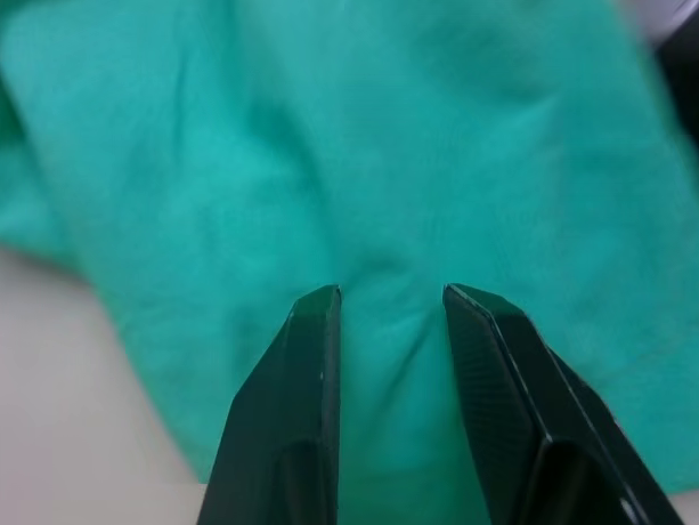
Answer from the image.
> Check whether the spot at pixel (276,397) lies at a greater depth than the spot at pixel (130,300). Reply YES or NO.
NO
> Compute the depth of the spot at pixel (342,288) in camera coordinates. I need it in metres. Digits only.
0.099
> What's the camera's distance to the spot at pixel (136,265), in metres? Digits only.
0.102
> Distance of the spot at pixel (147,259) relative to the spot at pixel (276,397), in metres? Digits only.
0.056
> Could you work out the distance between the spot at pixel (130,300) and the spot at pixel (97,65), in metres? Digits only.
0.061
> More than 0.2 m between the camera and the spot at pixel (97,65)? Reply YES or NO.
NO
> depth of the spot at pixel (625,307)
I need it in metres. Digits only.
0.106
